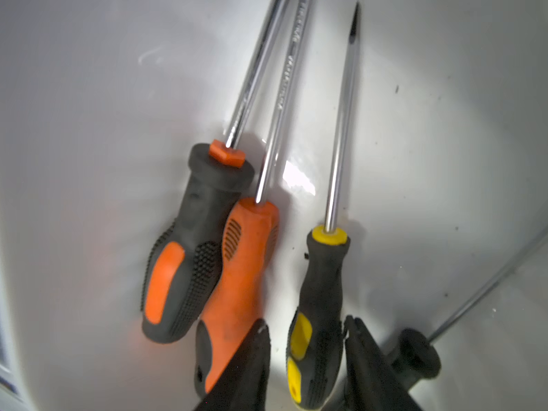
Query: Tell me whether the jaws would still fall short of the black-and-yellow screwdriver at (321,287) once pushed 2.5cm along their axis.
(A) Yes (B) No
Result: B
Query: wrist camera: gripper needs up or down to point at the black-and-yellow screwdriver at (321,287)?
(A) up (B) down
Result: A
